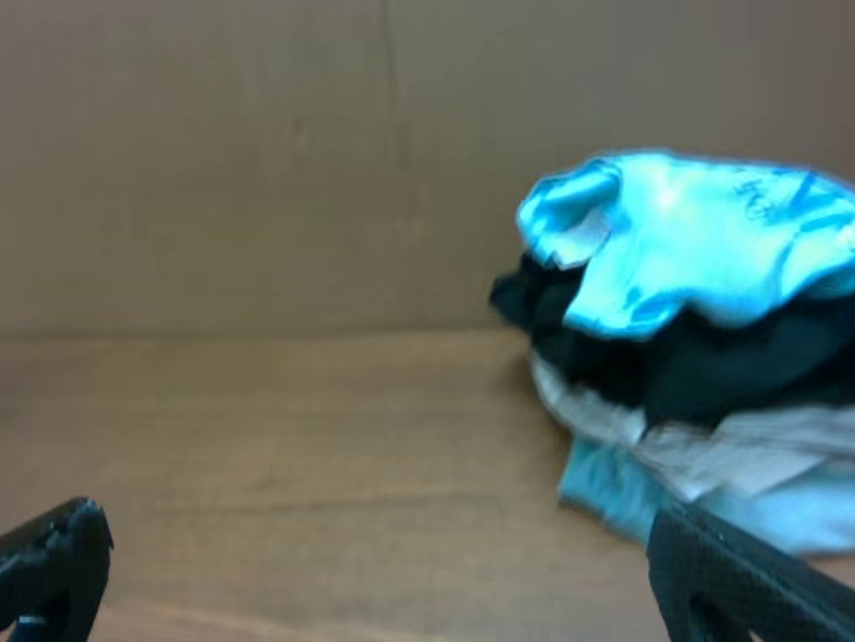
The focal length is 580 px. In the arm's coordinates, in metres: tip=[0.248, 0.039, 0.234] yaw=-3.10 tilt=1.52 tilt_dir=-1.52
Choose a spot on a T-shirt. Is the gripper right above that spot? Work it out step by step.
T-shirt: pixel (722, 241)
Where the gripper would land: below the image
Offset right in the image ≈ 0.193 m
Offset up in the image ≈ 0.254 m
Image right, in the arm's axes = (cos(yaw), sin(yaw)) = (cos(-3.10), sin(-3.10)) = (-0.999, -0.042)
Image up, in the arm's axes = (-sin(yaw), cos(yaw)) = (0.042, -0.999)
Move = offset right * image right + offset up * image up = 0.193 * (-0.999, -0.042) + 0.254 * (0.042, -0.999) = (-0.182, -0.262) m
Goal = tip + move = (0.248, 0.039) + (-0.182, -0.262) = (0.066, -0.223) m
Distance to move = sqrt((-0.182)^2 + (-0.262)^2) = 0.319 m
Lined up (within 0.02 m)? 0.319 >= 0.02, so no
